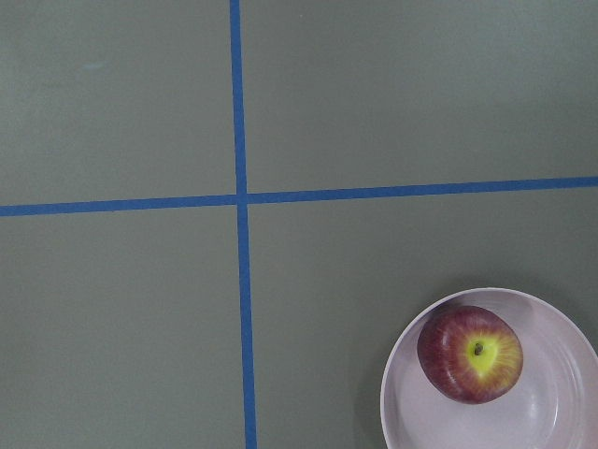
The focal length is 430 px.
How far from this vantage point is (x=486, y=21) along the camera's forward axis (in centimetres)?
44.9

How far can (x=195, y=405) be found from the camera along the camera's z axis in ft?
1.31

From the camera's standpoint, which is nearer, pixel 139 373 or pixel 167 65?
pixel 139 373

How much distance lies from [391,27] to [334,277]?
0.26 m

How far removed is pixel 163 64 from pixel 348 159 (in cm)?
21.2

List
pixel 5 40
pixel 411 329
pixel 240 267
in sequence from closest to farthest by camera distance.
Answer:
pixel 411 329
pixel 240 267
pixel 5 40

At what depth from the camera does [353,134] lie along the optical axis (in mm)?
432

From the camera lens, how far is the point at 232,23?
0.45 m

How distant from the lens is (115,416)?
1.300 feet

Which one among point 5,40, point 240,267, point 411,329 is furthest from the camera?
point 5,40

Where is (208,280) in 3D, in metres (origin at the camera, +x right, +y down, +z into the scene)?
(-0.086, 0.051, 0.413)

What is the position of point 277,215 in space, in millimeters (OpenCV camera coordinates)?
(-20, -10, 421)

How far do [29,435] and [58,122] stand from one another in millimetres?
297

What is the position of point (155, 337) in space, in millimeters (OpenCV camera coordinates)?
(-134, 104, 406)

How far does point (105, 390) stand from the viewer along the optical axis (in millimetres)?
399

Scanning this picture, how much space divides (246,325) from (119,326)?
119 millimetres

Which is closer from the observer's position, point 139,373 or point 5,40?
point 139,373

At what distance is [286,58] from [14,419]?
0.43 metres

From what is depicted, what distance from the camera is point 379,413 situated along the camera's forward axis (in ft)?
1.31

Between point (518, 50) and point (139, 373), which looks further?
point (518, 50)

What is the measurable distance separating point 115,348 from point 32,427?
102 mm

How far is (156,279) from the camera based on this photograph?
0.41 metres

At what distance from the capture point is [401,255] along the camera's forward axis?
16.43 inches
